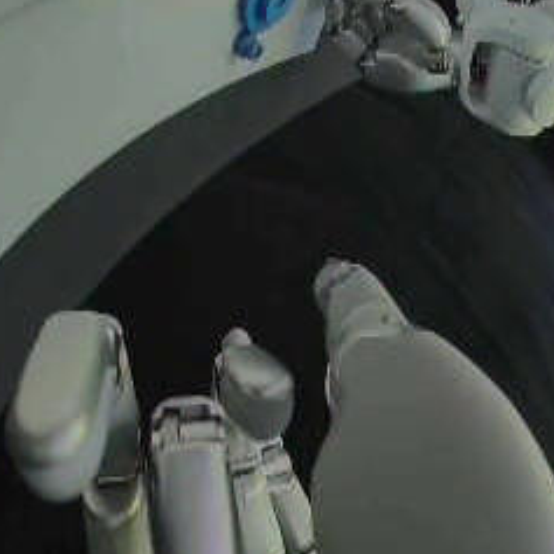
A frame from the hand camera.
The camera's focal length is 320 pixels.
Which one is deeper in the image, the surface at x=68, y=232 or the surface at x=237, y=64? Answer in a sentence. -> The surface at x=237, y=64 lies farther out.
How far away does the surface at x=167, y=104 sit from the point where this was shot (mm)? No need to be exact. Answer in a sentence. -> The surface at x=167, y=104 sits about 253 millimeters away.
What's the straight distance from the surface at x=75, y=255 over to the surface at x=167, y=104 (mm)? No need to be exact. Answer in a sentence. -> They're about 126 millimeters apart.
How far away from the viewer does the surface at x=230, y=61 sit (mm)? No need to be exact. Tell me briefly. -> 287 millimeters or so.
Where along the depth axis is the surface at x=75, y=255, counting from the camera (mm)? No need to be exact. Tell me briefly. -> About 255 millimeters.
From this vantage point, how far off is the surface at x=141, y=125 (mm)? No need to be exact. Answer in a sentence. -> The surface at x=141, y=125 sits about 242 millimeters away.
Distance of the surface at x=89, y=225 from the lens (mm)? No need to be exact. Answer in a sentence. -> Its depth is about 254 millimeters.
